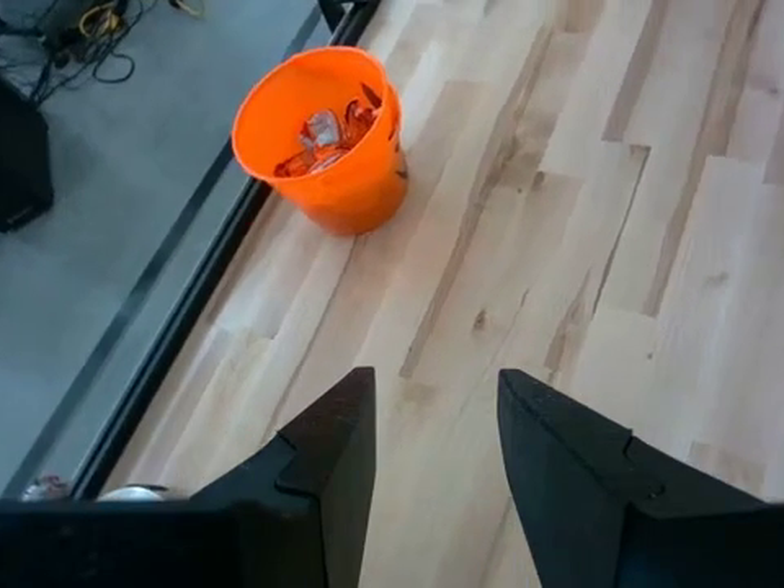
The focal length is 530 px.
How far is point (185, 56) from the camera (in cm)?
227.6
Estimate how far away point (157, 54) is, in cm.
234.9
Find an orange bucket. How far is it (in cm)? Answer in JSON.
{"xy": [347, 195], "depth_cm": 45.5}
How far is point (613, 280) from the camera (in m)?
0.422
